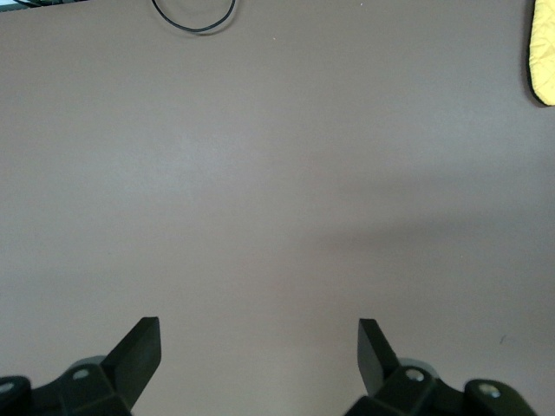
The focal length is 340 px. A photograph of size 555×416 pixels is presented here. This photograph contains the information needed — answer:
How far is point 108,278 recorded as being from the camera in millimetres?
632

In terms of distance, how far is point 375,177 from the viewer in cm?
59.0

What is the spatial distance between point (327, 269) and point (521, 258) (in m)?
0.35

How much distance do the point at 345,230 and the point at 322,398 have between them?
332mm

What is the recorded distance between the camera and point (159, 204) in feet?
2.00

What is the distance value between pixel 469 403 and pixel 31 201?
2.426ft

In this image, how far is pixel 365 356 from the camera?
0.457 ft

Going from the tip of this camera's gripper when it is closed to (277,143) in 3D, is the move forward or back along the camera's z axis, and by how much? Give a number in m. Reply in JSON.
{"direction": "forward", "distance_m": 0.425}

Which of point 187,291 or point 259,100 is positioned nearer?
point 259,100

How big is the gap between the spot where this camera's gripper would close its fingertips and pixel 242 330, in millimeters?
502

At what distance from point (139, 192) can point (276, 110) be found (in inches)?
11.35

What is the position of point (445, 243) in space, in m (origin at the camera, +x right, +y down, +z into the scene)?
(0.297, 0.058, 0.601)

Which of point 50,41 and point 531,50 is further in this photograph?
point 50,41

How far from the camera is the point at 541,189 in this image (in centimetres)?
58.4

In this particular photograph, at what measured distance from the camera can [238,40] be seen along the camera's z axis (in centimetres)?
57.2

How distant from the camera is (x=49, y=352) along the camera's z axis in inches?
25.83

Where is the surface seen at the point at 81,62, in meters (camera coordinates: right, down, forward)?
(-0.350, -0.262, 0.586)

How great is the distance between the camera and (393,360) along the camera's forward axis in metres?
0.12

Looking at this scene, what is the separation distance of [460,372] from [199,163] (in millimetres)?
624

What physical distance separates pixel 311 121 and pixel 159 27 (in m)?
0.31

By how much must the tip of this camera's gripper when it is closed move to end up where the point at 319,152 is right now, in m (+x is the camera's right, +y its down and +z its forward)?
(0.079, -0.165, 0.424)

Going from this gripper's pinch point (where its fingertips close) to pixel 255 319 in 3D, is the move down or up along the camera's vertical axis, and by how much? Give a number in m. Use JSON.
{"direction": "down", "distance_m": 0.140}

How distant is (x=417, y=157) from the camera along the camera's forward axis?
584 mm

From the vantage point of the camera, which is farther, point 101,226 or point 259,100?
point 101,226

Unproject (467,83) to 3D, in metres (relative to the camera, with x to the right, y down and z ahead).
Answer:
(0.319, -0.218, 0.567)
